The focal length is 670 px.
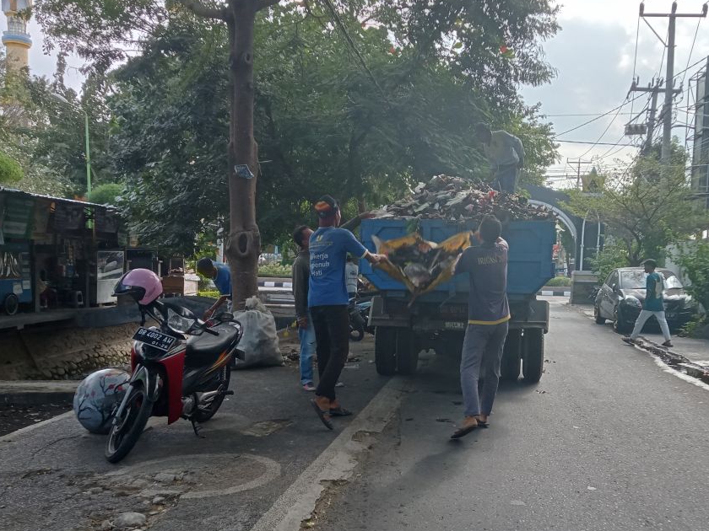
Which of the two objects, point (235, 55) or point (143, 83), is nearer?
point (235, 55)

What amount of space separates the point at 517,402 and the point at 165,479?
414 centimetres

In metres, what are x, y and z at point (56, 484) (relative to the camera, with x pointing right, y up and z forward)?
(-1.97, -1.45, 4.54)

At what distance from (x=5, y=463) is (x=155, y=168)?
11478mm

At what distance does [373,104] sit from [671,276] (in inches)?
364

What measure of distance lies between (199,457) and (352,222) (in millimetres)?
3674

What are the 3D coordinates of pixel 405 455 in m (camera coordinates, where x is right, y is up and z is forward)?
(0.41, -1.51, 5.28)

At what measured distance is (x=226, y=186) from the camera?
1449cm

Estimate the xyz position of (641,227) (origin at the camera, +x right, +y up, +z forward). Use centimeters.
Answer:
(1025, 137, 2329)

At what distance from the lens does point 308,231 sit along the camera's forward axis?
776 cm

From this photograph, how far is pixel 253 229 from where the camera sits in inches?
416

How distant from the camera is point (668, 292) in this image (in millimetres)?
15807

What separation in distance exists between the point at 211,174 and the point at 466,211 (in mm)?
7933

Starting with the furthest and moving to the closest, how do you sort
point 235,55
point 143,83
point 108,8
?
point 143,83 > point 108,8 > point 235,55

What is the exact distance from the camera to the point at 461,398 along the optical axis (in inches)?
299

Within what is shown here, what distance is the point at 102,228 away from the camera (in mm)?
16840

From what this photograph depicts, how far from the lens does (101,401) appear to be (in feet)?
18.5

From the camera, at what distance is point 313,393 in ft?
24.9

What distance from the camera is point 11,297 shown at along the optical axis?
13620 millimetres

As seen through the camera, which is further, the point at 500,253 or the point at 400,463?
the point at 500,253

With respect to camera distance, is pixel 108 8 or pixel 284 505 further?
pixel 108 8

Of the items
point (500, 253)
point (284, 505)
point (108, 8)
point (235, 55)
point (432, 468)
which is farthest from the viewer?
point (108, 8)

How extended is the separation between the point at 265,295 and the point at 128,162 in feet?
20.2
